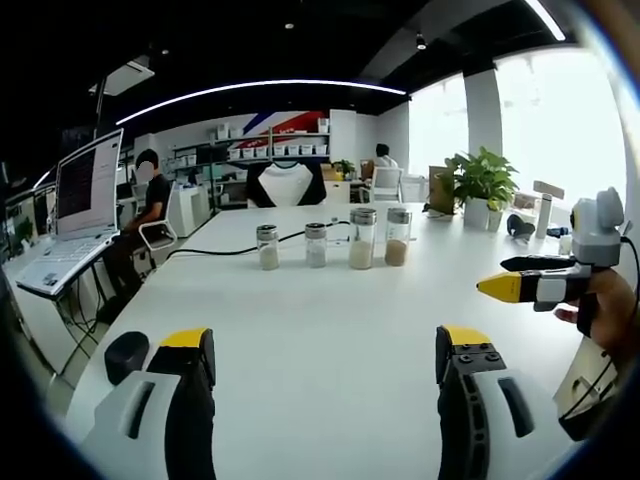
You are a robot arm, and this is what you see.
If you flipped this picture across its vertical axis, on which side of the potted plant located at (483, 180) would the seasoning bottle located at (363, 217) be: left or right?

right

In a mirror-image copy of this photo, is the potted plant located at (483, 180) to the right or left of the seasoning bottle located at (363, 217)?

left

